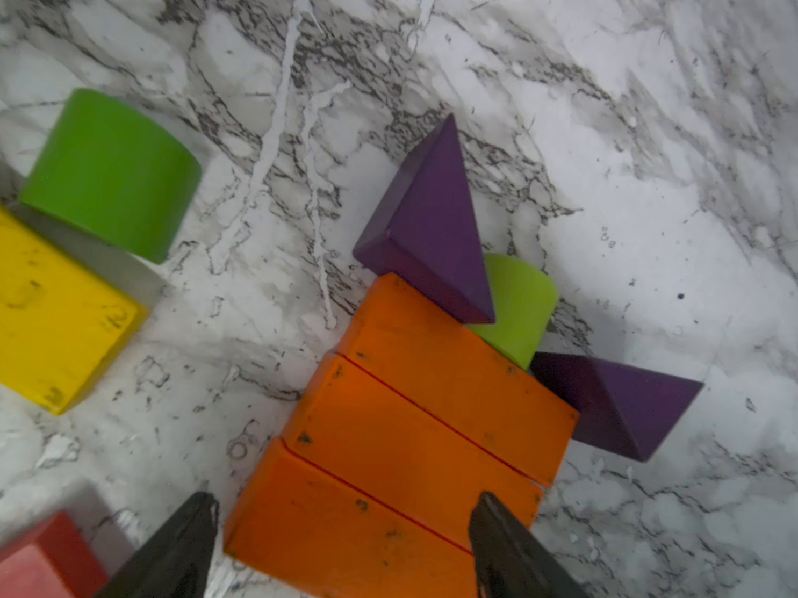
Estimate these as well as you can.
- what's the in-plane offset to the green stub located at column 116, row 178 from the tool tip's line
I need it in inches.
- 2.3 in to the left, 3.0 in up.
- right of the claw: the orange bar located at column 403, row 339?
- Yep.
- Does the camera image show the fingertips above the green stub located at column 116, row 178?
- Nope.
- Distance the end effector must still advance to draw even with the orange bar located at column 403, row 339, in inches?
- Approx. 1.4 in.
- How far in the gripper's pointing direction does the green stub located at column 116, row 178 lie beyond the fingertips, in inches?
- Approx. 1.2 in.
